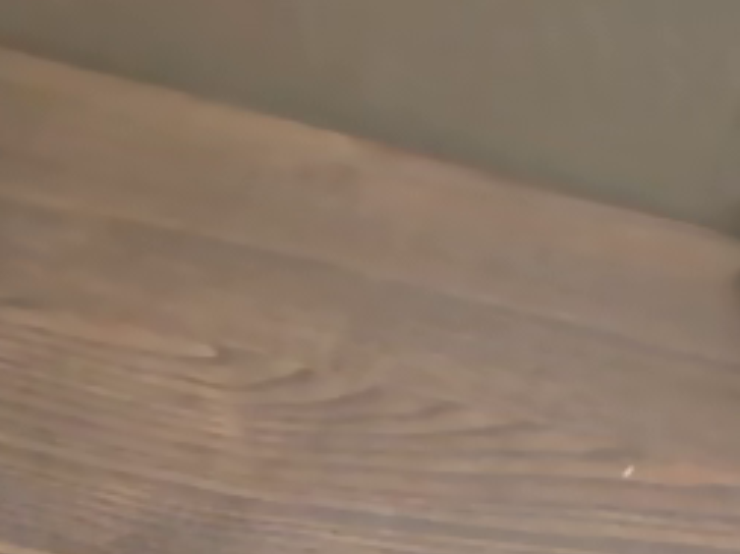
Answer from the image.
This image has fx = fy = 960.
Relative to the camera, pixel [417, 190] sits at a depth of 58.1cm.
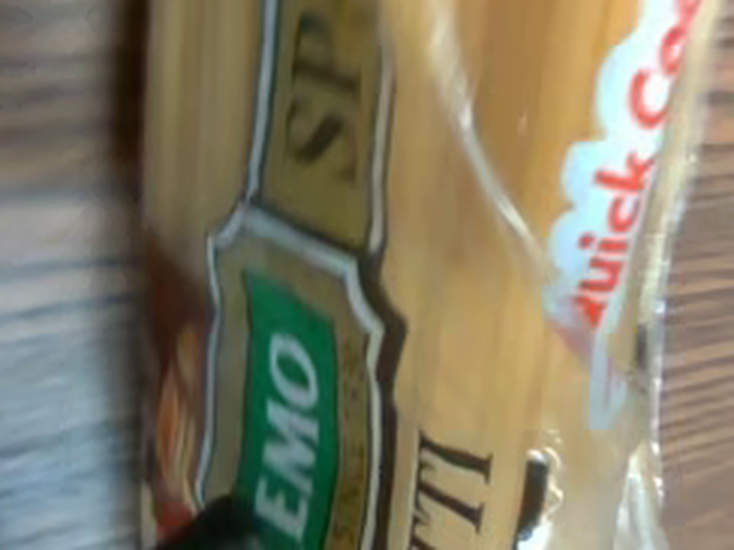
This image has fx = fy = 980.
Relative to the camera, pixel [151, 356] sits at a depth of 11.1cm.
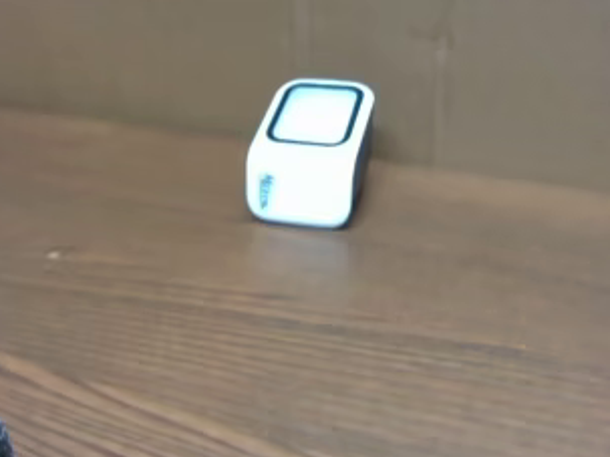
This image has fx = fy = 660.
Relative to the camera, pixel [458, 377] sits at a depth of 37.7cm.
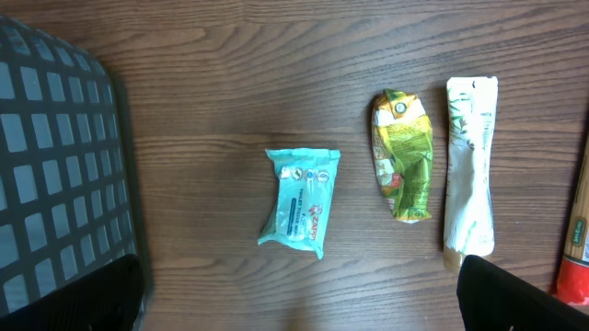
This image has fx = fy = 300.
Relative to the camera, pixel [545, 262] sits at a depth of 35.6cm.
